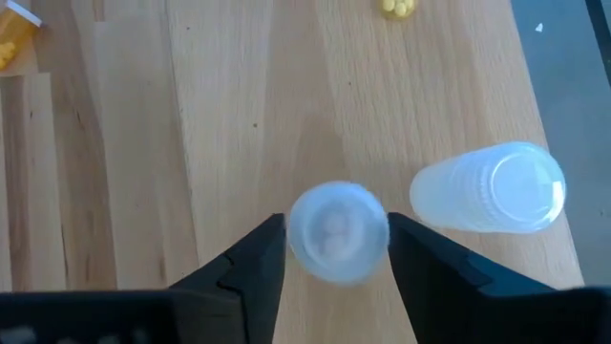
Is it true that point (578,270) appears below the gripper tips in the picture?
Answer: yes
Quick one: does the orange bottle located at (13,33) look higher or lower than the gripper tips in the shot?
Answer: higher
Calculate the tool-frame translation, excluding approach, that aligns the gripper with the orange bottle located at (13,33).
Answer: left by 288 millimetres, up by 76 millimetres
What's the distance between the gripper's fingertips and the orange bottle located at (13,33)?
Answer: 369 millimetres
